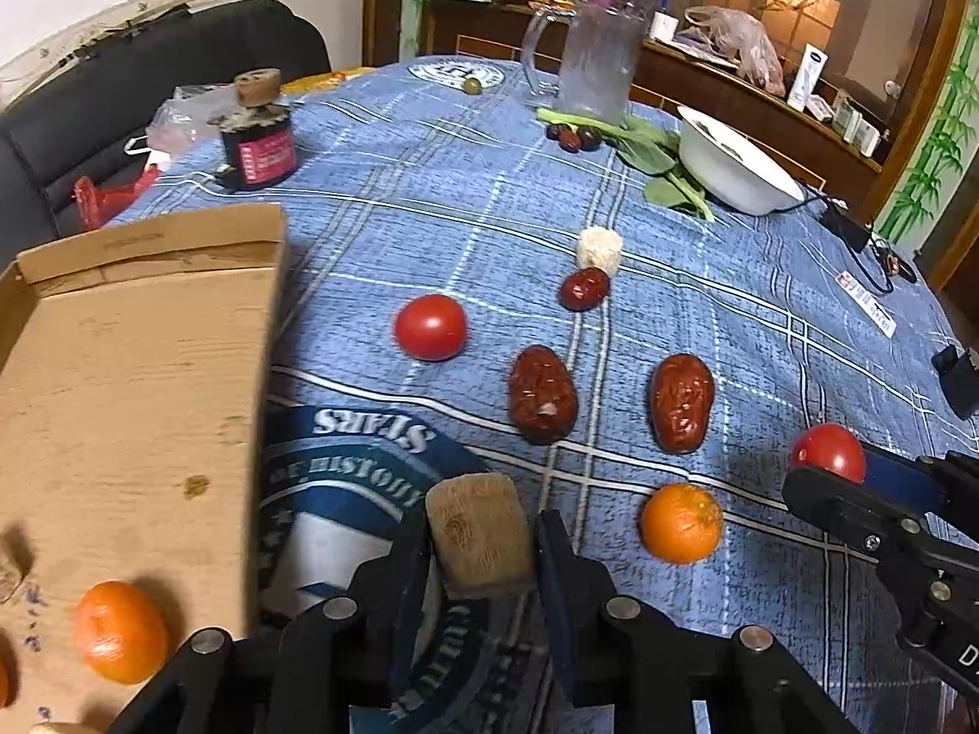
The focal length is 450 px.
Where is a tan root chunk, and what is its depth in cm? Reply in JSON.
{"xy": [478, 533], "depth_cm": 10.5}
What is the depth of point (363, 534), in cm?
15.4
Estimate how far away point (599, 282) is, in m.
0.227
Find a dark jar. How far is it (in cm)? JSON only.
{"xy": [257, 143], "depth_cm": 24.9}
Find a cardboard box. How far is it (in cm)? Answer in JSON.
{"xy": [104, 397], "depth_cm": 15.6}
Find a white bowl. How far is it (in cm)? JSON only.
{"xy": [734, 165], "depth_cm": 29.8}
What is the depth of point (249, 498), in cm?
12.0
